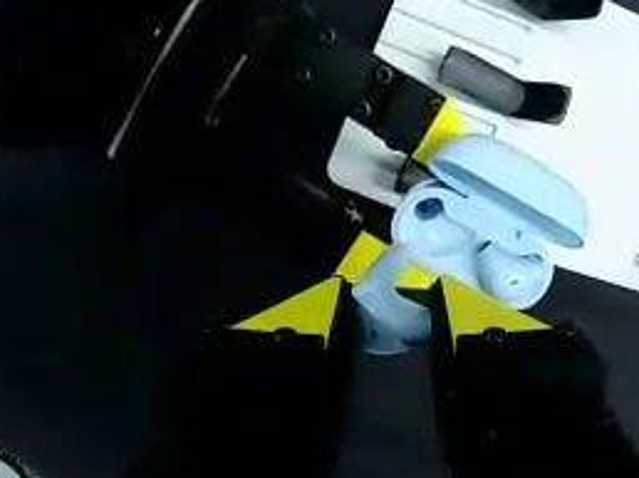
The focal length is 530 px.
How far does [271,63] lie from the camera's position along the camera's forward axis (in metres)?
0.150

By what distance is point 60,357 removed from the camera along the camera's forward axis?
0.325 metres

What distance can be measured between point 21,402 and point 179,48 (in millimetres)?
328

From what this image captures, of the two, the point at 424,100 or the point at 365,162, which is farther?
the point at 365,162

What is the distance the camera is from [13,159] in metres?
0.305

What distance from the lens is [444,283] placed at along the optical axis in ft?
0.373

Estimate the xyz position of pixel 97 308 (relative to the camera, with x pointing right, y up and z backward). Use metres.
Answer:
(-0.141, -0.051, -0.314)

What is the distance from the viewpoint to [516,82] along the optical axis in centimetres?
24.4

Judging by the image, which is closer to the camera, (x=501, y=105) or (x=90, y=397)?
(x=501, y=105)

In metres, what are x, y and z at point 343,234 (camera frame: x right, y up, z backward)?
(0.007, 0.002, -0.161)

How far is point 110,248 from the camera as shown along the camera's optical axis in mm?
306

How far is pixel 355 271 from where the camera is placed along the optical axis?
15.5 cm

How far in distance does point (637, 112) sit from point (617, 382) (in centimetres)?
17.5

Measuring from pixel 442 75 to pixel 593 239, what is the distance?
13.1 centimetres

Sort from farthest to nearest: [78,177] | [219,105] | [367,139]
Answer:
1. [78,177]
2. [367,139]
3. [219,105]

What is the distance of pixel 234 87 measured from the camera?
6.10 inches

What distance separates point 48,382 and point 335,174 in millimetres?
255

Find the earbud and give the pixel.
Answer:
[390, 305]
